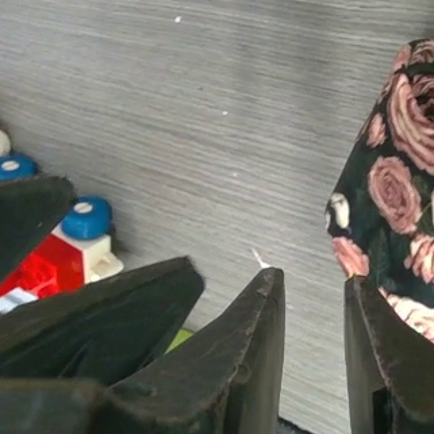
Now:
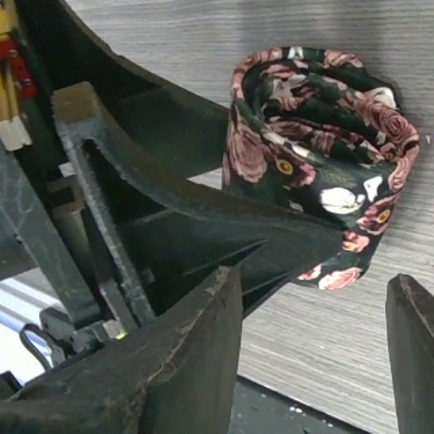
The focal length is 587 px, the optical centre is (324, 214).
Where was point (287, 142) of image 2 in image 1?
moved
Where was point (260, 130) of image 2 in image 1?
moved
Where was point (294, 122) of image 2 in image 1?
moved
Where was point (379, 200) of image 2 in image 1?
moved
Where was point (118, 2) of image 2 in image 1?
out of view
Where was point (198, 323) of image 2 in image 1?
on the gripper
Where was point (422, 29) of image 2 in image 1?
out of view
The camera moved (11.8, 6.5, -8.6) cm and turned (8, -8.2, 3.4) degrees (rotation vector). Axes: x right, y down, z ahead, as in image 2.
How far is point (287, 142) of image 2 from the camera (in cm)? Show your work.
Same point in image 1: it moved, so can't triangulate
Depth ~ 21.0 cm
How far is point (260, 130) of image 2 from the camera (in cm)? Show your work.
Same point in image 1: it moved, so can't triangulate
Depth ~ 21.2 cm
